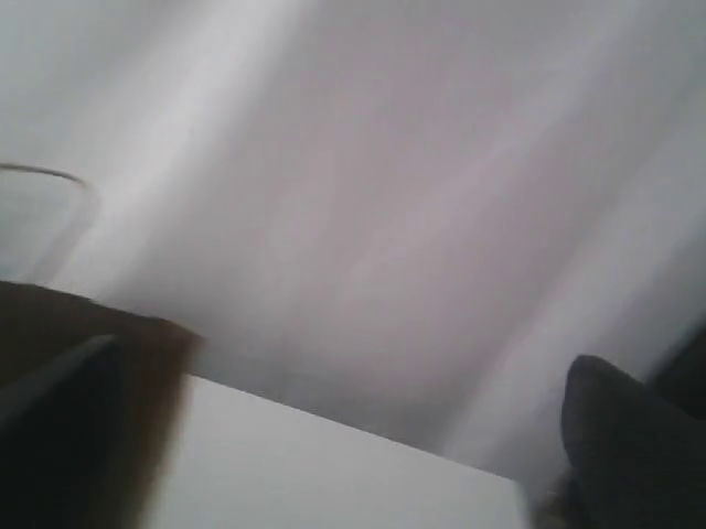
Prompt: Along the viewing direction, how far away is the surface at x=364, y=128? Reply in plain English.
Response: Relative to the camera, the surface at x=364, y=128 sits at a depth of 59.1 centimeters.

Prompt: Depth of the surface at x=450, y=366 from the viewer? Reply in plain English.
Response: The range from the camera to the surface at x=450, y=366 is 70.3 centimeters.

Prompt: distance camera the surface at x=494, y=74
Reply in plain English.
Response: In this image, the depth of the surface at x=494, y=74 is roughly 55.8 centimeters.

Prompt: How far is the surface at x=50, y=283 from me, looking through this camera? Reply in plain English.
Response: The distance from the camera to the surface at x=50, y=283 comes out to 66.4 centimeters.

Prompt: Quick one: depth of the surface at x=94, y=184? Reply in plain English.
Response: The surface at x=94, y=184 lies at roughly 61.6 centimeters from the camera.

Prompt: Roughly how far is the surface at x=230, y=92 from the surface at x=50, y=283 in the actual scene? Reply in plain English.
Response: A straight line from the surface at x=230, y=92 to the surface at x=50, y=283 would be 32.8 centimeters long.

Prompt: How much is the distance from the surface at x=450, y=366 to the surface at x=364, y=128? Reply in plain English.
Response: The actual distance between the surface at x=450, y=366 and the surface at x=364, y=128 is close to 32.6 centimeters.

Prompt: The surface at x=63, y=17 — depth? Reply in plain English.
Response: The distance from the camera to the surface at x=63, y=17 comes out to 56.1 centimeters.

